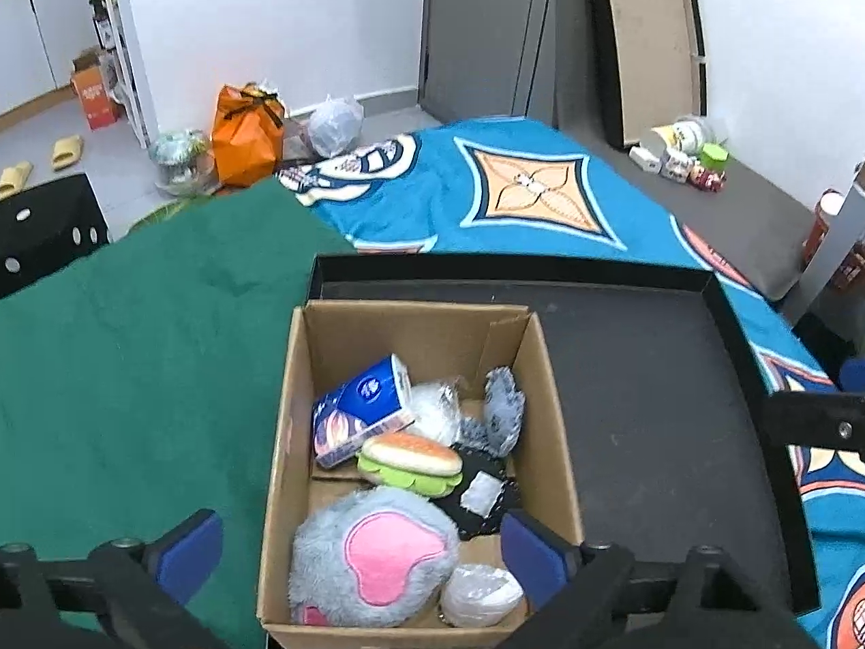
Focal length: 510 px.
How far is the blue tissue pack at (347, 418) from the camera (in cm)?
32.8
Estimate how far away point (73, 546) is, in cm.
32.5
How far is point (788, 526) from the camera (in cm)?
30.0
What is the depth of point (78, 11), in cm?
151.2
